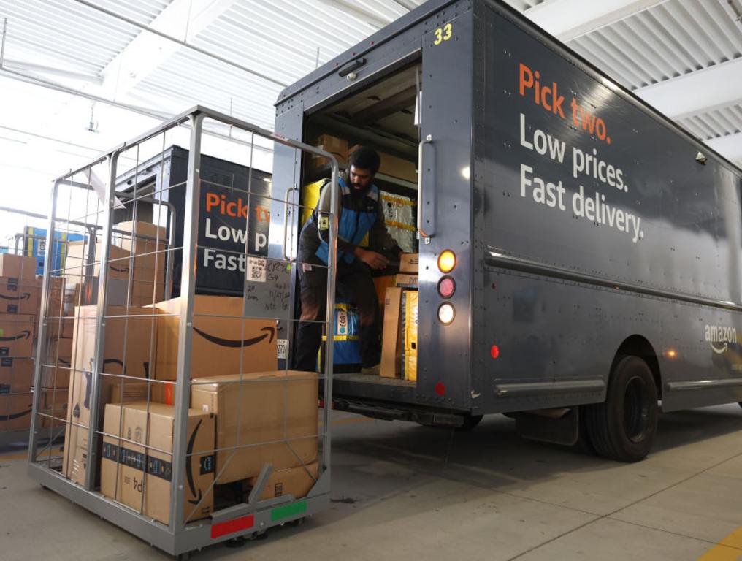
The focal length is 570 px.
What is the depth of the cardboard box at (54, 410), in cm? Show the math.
Endpoints: (53, 388), (53, 427)
Actual span ≈ 31.8 cm
Apparent span = 427 − 388 = 39 px
Depth = focal length × actual span / apparent span = 570 × 31.8 / 39 = 464.8 cm
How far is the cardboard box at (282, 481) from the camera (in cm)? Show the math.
Endpoints: (244, 488), (319, 473)
Actual span ≈ 39.1 cm
Apparent span = √((319 − 244)² + (488 − 473)²) = 76 px
Depth = focal length × actual span / apparent span = 570 × 39.1 / 76 = 293.2 cm
